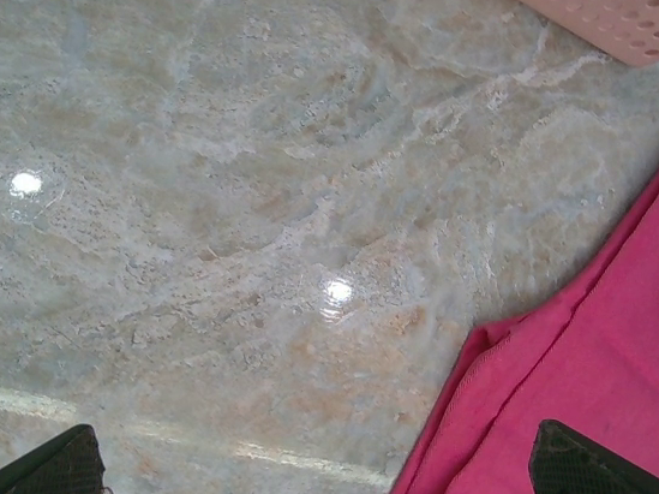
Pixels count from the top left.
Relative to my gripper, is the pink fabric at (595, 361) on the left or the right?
right
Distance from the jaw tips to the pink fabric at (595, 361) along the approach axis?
approx. 20.0 cm
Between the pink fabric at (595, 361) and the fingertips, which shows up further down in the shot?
the fingertips
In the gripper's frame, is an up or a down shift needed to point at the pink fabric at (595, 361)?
down
